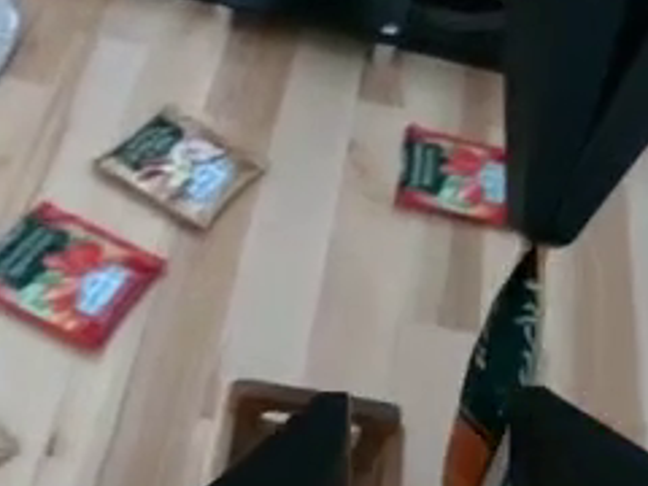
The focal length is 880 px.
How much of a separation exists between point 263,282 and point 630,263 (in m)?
0.218

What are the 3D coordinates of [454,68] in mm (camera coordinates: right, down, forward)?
(88, -116, 590)

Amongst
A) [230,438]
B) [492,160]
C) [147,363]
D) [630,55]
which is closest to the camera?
[630,55]

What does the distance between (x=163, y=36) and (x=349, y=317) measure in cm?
23.1

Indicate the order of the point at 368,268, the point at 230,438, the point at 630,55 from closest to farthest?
1. the point at 630,55
2. the point at 230,438
3. the point at 368,268

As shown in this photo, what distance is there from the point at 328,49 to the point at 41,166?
0.203m

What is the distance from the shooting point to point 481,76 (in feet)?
1.937

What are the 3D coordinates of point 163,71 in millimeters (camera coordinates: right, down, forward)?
(-97, -104, 541)

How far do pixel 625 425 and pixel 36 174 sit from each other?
1.104ft

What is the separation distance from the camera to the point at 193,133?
509 millimetres

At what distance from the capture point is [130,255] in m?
0.450

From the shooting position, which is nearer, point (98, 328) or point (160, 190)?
point (98, 328)

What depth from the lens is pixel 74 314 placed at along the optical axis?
423 millimetres

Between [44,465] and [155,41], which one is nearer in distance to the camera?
[44,465]

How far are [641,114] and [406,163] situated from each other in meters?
0.397

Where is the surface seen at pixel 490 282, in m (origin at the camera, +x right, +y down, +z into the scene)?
(0.092, 0.022, 0.483)

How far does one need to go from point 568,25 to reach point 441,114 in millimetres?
436

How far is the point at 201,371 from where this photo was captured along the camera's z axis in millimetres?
419

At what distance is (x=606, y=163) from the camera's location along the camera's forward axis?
5.11 inches

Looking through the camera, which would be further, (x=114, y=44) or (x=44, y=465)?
(x=114, y=44)

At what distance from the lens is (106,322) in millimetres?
423

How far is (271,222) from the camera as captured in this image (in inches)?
18.99

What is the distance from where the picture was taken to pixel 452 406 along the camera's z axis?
1.408ft
